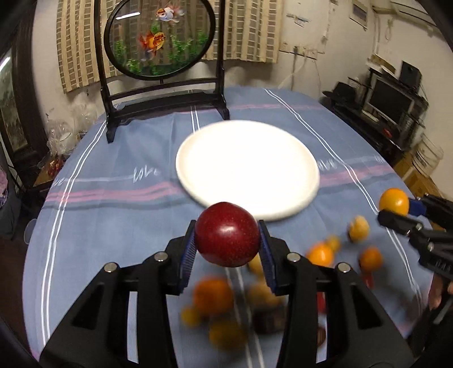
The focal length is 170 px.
Would you say the white plate @ (246, 170) is closer to the viewer than the dark red apple, or farther from the viewer? Answer: Farther
In the robot's view, is the dark red apple wider than 3 inches? Reply YES or NO. Answer: NO
Which is it in the photo: is the dark red apple up or down from the white plate @ (246, 170)? Answer: Down
